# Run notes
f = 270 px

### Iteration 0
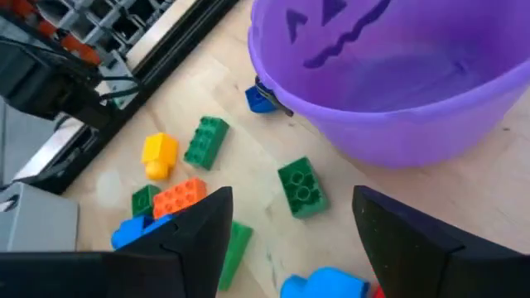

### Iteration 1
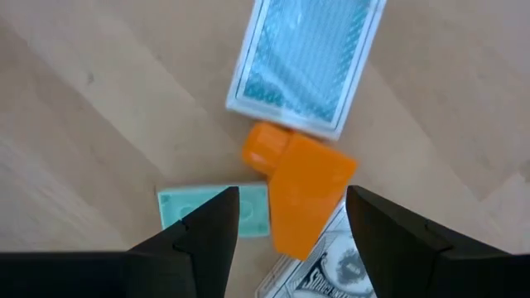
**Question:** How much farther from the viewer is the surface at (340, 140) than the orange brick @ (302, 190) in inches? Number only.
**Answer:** 1.0

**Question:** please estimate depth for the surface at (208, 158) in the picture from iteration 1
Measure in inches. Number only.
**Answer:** 6.5

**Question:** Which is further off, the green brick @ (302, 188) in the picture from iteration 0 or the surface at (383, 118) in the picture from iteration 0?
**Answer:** green brick @ (302, 188) in the picture from iteration 0

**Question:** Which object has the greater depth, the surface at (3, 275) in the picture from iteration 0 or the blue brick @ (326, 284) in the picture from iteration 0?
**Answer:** blue brick @ (326, 284) in the picture from iteration 0

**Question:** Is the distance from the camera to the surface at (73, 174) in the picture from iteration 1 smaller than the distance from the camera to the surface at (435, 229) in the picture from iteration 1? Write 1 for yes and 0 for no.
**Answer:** 0

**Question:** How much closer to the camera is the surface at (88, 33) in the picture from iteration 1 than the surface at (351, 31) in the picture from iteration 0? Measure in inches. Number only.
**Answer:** 4.4

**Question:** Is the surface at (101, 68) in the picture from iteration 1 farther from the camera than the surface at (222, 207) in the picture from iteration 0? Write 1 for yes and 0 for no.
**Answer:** 1

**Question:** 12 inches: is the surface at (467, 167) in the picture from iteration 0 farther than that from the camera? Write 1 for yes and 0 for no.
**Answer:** 0

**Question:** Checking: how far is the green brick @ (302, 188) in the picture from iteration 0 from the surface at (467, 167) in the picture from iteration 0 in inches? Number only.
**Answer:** 5.2

